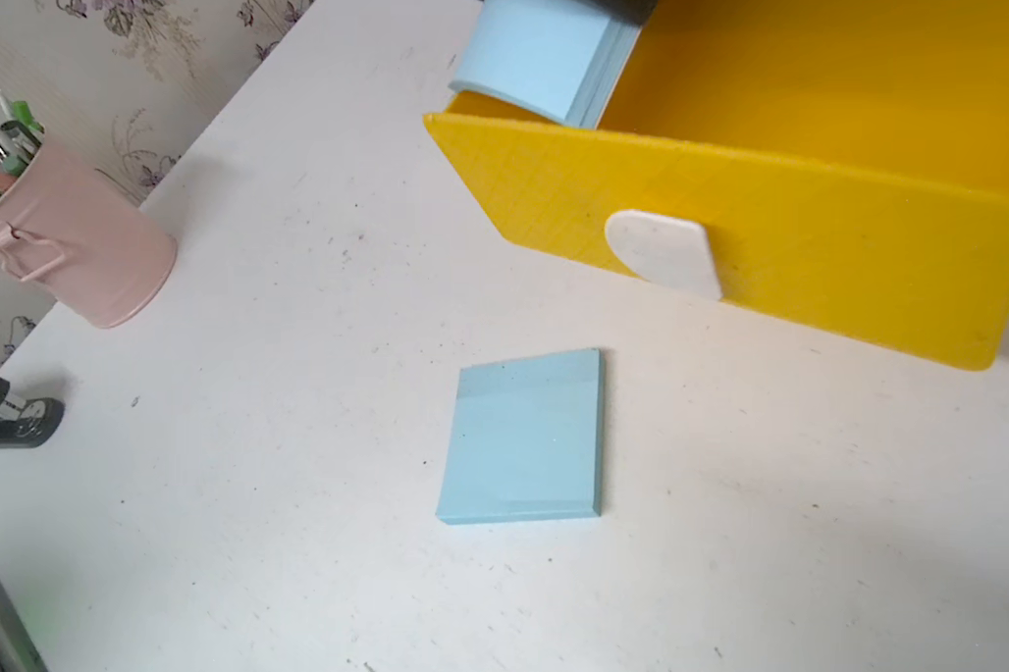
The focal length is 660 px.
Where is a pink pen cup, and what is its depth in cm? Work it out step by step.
Position in the image: (68, 238)
Edge pixels: (35, 283), (112, 185)
Size in pixels = √((112 − 35)² + (283 − 185)²) = 125 px
True size ≈ 8.5 cm
Distance from the camera = focal length × true size / size in pixels = 660 × 8.5 / 125 = 44.9 cm
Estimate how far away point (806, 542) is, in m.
0.25
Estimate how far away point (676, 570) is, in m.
0.26
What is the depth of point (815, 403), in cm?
27.4
